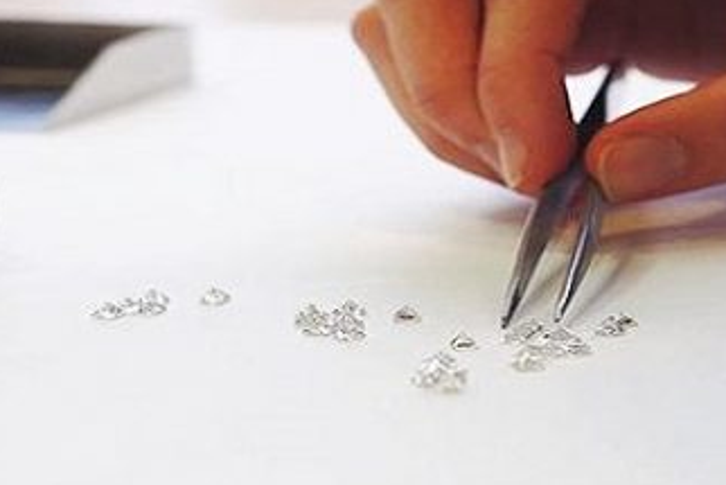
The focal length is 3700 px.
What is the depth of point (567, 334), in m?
0.613
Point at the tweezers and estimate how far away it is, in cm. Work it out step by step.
Pixel: (558, 213)
Edge pixels: (506, 328), (618, 62)
Size in pixels = √((618 - 506)² + (328 - 62)²) = 289 px
Physical size ≈ 5.2 cm
Distance from the camera = focal length · physical size / size in pixels = 3700 · 5.2 / 289 = 66.6 cm
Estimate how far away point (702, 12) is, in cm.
73.6
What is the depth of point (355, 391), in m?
0.591
